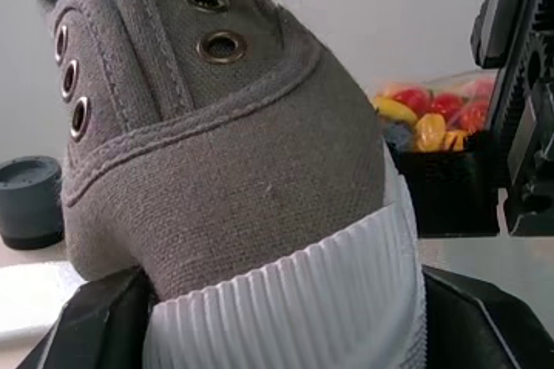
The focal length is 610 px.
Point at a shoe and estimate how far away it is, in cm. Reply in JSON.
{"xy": [230, 170], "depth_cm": 8.6}
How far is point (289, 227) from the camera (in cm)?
8.1
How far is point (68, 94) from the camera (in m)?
0.107
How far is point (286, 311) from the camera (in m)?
0.076
